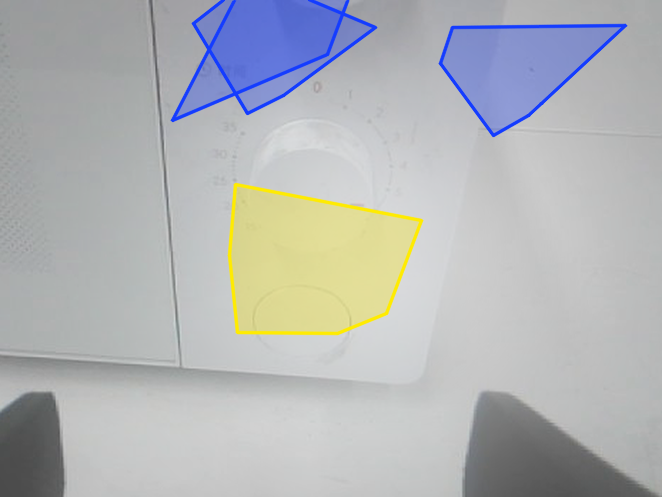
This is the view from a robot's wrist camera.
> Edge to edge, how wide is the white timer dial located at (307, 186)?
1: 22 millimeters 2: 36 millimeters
2
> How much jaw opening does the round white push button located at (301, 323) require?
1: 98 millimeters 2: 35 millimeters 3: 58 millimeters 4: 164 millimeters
2
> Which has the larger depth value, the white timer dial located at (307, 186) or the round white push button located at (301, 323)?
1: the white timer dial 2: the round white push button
2
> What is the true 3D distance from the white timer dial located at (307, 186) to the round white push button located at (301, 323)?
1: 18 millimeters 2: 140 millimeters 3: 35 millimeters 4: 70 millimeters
4
